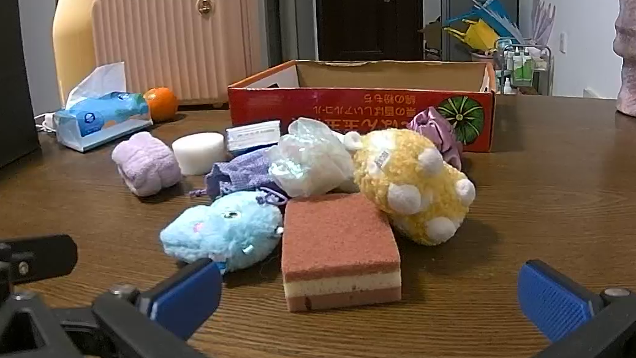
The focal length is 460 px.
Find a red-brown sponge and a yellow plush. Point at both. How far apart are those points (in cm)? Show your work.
Red-brown sponge: at (340, 256), depth ≈ 26.2 cm
Yellow plush: at (426, 198), depth ≈ 29.2 cm
Difference across the image ≈ 6.1 cm
Depth difference = 29.2 − 26.2 = 3.0 cm
Distance = √(difference across the image² + depth difference²) = √(6.1² + 3.0²) = 6.8 cm
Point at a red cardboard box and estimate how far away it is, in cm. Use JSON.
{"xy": [355, 96], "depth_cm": 51.6}
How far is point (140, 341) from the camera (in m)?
0.066
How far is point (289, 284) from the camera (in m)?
0.253
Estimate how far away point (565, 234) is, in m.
0.334
